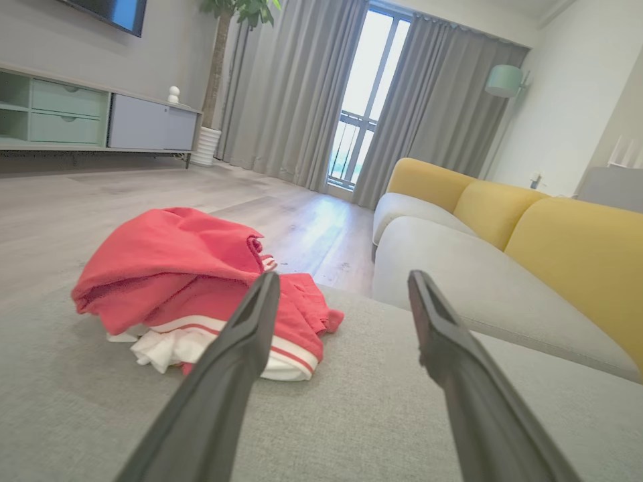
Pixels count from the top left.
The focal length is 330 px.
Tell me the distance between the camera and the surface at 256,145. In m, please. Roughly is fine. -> 3.8
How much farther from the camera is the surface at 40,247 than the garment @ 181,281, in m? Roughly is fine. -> 0.8
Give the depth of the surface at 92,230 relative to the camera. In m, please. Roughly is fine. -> 1.3
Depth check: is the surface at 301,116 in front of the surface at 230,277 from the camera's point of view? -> no
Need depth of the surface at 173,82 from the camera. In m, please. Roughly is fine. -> 2.9
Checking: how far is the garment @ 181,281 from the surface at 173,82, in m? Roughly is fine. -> 3.2
